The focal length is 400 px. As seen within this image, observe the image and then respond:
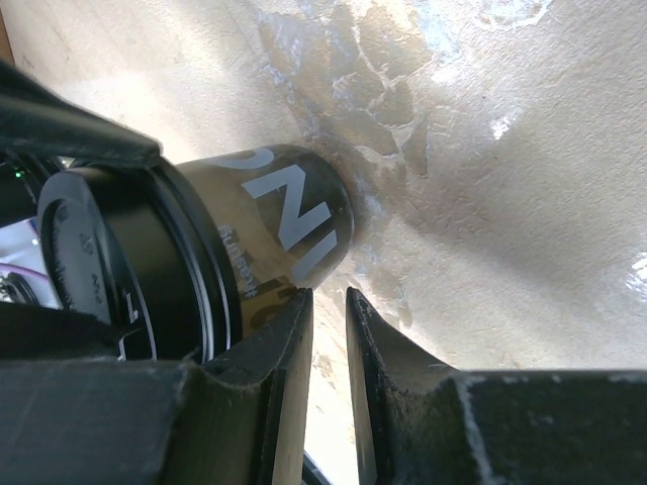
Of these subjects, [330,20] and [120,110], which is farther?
[120,110]

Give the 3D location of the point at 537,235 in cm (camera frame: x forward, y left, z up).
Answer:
(14.0, -7.3, 0.5)

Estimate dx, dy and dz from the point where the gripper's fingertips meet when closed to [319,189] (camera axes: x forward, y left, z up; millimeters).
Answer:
(14, 3, 42)

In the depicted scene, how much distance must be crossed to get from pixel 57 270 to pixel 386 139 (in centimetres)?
13.3

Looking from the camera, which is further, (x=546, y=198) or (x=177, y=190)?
(x=546, y=198)

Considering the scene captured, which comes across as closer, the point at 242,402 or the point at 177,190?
the point at 242,402

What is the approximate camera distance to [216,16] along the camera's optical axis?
0.608 feet

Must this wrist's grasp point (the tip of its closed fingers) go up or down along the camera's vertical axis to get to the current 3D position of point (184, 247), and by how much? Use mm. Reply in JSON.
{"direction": "up", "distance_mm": 18}

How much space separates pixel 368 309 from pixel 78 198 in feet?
0.290

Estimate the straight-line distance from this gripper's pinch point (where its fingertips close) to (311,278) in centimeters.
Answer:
1.1

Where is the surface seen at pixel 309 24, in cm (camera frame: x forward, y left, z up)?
(15.8, 0.9, 9.0)

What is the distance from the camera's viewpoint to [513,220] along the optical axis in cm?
14.3

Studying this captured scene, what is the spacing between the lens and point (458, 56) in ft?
0.426

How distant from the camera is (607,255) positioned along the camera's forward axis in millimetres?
129

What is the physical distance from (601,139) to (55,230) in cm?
17.5

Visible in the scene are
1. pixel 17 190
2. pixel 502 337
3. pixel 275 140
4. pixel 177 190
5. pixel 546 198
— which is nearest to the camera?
pixel 177 190

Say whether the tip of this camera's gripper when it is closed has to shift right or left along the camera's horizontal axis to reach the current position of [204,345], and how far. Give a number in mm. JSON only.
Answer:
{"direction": "left", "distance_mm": 35}

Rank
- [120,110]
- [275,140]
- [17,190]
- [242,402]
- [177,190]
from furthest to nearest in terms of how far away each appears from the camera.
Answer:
1. [17,190]
2. [120,110]
3. [275,140]
4. [177,190]
5. [242,402]

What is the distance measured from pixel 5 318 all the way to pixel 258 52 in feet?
0.466

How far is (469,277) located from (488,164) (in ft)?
0.159

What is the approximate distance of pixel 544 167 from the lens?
0.129 metres

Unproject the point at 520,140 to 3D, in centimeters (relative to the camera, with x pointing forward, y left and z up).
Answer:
(13.0, -6.2, 3.5)

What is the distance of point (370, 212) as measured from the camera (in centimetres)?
18.2

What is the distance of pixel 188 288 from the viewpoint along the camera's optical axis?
0.359 ft

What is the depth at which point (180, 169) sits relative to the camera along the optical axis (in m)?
0.126

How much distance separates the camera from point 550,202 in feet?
0.434
